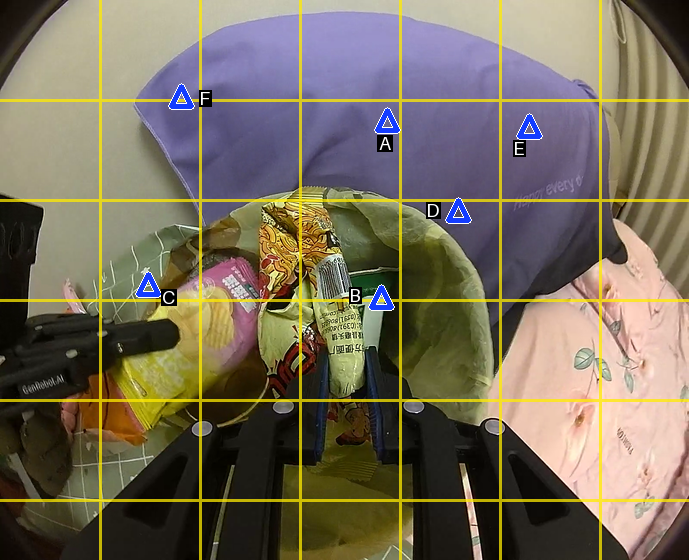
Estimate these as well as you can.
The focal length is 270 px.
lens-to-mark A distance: 20.1 centimetres
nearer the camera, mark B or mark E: mark B
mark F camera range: 17.2 centimetres
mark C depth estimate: 24.8 centimetres
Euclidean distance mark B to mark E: 36.2 centimetres
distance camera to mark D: 28.8 centimetres
